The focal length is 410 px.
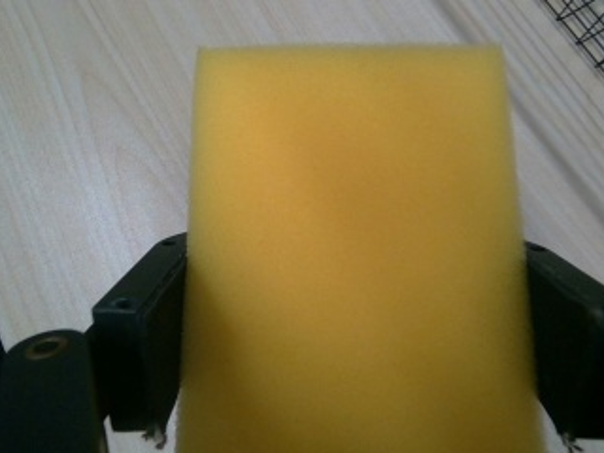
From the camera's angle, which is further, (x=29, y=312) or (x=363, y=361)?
(x=29, y=312)

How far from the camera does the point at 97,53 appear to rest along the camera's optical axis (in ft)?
0.581

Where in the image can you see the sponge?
[353, 234]

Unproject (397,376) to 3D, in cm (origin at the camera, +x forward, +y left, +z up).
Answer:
(7.8, -1.8, -2.9)

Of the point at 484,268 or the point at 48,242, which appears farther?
the point at 48,242

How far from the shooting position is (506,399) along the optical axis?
0.078 meters

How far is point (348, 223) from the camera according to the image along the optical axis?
0.083m

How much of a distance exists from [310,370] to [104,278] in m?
0.110

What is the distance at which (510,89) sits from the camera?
0.165 m

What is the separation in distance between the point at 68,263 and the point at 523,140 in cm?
18.4

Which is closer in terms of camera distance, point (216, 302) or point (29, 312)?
point (216, 302)

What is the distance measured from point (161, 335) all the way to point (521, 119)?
0.157 meters

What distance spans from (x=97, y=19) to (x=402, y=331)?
0.187 meters

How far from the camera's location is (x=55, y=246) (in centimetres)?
16.0

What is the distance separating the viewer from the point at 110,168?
0.544 feet

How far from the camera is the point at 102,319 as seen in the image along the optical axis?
64 mm

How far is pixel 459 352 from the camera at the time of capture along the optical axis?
0.258ft

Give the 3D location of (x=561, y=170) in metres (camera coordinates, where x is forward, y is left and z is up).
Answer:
(0.157, -0.101, 0.022)
